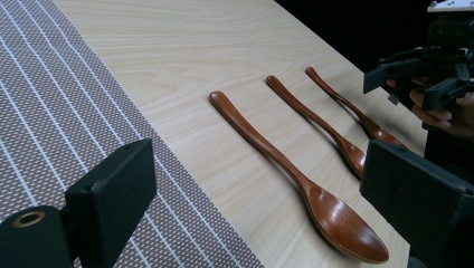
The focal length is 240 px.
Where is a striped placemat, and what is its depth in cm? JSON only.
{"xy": [72, 116], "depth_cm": 15.0}
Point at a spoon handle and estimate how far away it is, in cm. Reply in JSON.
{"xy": [221, 103], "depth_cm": 21.8}
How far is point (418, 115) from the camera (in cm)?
33.4
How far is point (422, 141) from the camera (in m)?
0.403
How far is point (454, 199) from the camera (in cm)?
6.0
